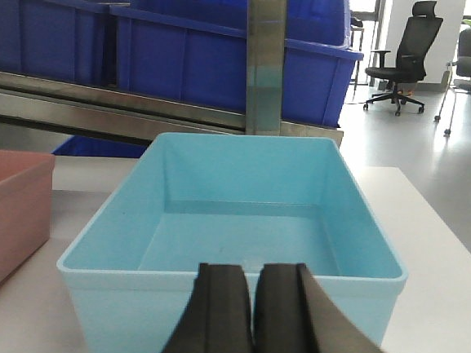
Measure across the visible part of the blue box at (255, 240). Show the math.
Physical size ≈ 25.0 cm
Edge pixels: (56, 264), (378, 226)
Size in pixels = √((378 - 56)² + (264 - 226)²) = 324 px
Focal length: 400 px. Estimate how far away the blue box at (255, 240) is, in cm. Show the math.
Depth = focal length · physical size / size in pixels = 400 · 25.0 / 324 = 30.9 cm
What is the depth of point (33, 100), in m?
0.727
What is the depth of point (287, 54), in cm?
76.2
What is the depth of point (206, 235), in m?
0.509
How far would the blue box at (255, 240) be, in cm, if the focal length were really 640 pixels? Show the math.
Depth = focal length · physical size / size in pixels = 640 · 25.0 / 324 = 49.4 cm
